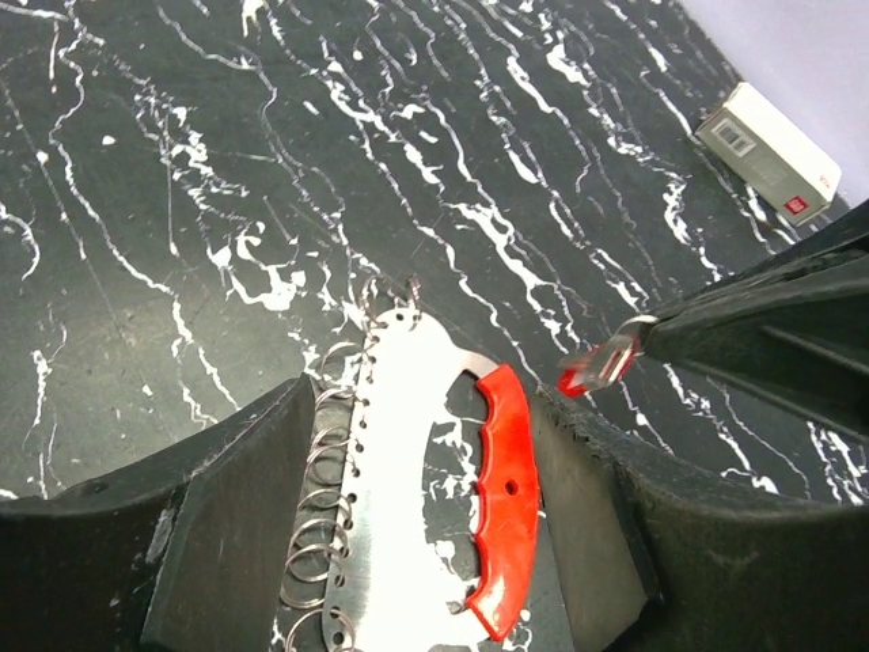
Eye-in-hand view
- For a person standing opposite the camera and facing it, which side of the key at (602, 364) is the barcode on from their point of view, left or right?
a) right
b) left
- b
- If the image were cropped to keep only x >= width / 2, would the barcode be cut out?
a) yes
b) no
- b
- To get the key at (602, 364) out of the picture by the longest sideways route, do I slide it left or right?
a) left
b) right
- a
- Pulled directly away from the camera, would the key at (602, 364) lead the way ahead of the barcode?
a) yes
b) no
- b
